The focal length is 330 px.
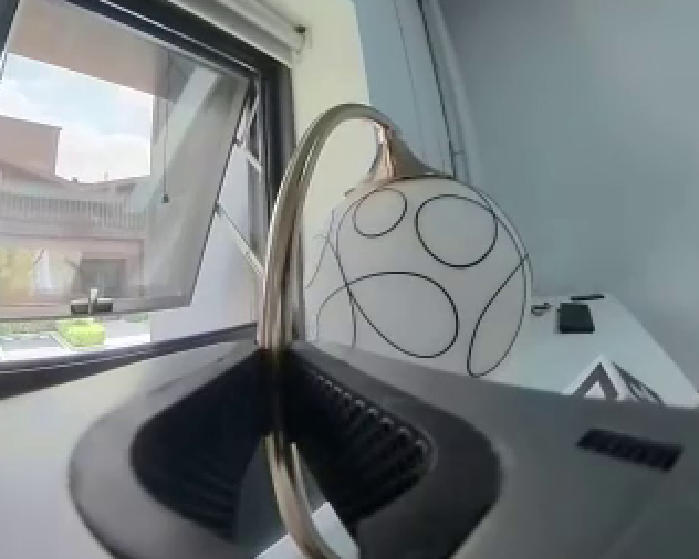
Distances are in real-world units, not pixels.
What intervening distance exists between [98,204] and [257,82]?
54.8cm

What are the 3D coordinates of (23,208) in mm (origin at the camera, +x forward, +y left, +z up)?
(455, 638, 99)

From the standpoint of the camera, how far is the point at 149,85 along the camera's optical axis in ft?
1.87

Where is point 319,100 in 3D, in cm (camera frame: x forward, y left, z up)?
(79.1, 6.5, 46.8)

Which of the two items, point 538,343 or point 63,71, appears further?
point 538,343

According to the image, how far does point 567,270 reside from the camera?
5.965 ft

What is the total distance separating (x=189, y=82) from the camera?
2.165 feet

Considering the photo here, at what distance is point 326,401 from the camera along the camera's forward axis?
3.71 inches

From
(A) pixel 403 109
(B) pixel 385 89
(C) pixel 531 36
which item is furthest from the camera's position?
(C) pixel 531 36

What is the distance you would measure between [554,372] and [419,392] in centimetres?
99.9

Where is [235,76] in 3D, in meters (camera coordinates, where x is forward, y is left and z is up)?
(0.752, 0.298, 0.550)

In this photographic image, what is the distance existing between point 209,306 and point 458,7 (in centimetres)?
234.5

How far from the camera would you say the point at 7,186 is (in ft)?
1.34

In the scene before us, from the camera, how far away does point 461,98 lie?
174.9 cm

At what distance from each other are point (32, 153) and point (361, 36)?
83.0 cm

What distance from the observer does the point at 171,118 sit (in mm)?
662

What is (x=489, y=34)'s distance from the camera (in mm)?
1730

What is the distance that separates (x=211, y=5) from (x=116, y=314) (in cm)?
84.1

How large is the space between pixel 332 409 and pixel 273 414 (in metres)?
0.03

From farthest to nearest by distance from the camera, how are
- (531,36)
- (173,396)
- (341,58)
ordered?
(531,36) > (341,58) > (173,396)

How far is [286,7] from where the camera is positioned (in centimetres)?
66.4

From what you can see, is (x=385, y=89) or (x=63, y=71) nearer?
(x=63, y=71)

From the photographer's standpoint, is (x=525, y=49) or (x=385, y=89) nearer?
(x=385, y=89)
